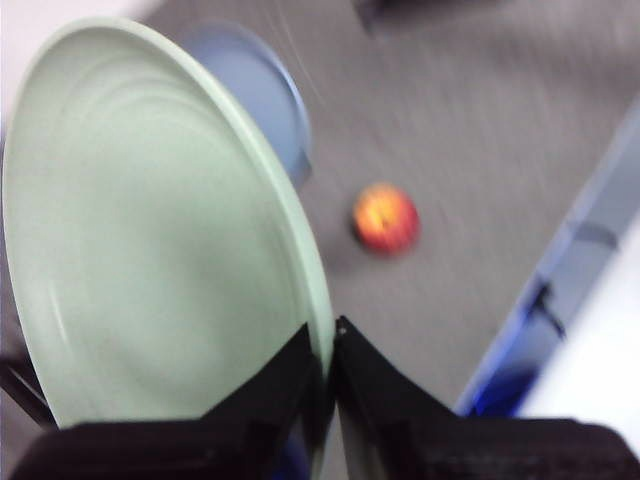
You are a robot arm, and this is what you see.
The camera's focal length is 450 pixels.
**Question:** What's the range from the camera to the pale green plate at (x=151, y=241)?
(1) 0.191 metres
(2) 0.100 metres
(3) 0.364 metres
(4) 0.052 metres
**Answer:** 1

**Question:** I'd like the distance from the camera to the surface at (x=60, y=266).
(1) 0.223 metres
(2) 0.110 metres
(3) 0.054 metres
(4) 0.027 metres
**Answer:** 1

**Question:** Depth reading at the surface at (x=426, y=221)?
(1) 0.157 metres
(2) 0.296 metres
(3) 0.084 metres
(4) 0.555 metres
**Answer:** 4

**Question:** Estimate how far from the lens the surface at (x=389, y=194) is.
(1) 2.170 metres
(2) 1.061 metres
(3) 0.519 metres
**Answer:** 3

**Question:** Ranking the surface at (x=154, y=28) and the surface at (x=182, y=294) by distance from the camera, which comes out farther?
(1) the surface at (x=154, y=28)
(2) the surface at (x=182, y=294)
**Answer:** 1

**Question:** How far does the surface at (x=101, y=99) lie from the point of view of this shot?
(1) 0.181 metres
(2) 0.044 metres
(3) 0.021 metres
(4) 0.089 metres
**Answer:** 1

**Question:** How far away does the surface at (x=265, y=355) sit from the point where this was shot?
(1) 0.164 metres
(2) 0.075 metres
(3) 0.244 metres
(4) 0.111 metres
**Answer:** 1

